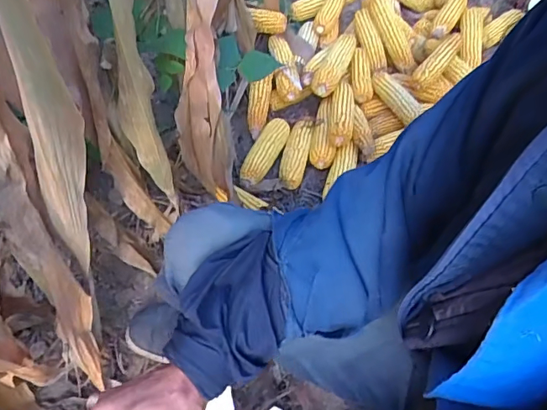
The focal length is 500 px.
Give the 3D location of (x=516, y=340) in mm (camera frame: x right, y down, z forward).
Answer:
(108, 60, 223)

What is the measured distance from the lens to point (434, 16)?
1.369 m

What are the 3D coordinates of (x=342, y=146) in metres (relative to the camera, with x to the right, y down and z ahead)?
(0.156, -0.132, 1.138)

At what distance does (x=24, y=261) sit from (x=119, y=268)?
341 mm

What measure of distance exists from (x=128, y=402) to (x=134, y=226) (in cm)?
64.8

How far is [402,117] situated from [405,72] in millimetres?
178

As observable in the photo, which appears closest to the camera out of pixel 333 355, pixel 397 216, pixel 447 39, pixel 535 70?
pixel 535 70

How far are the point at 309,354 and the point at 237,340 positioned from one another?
12.2cm

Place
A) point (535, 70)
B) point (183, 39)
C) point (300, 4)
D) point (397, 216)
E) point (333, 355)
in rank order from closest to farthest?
point (535, 70) → point (397, 216) → point (333, 355) → point (183, 39) → point (300, 4)

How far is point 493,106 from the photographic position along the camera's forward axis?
0.296 metres

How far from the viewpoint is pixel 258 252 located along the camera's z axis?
0.462 meters

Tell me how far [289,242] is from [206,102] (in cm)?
53.7

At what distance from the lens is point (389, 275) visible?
42.2 cm

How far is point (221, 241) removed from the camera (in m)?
0.485

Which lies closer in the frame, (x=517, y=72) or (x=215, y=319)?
(x=517, y=72)

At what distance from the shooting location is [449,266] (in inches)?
11.02

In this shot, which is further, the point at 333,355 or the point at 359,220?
the point at 333,355

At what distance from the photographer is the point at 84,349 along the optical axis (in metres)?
0.775

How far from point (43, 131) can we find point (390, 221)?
366mm

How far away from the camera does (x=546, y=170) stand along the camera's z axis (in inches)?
9.14

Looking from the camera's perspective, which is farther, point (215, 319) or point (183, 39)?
point (183, 39)

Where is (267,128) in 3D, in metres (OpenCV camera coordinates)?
(-0.014, -0.181, 1.195)

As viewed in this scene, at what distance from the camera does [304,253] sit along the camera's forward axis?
0.427m
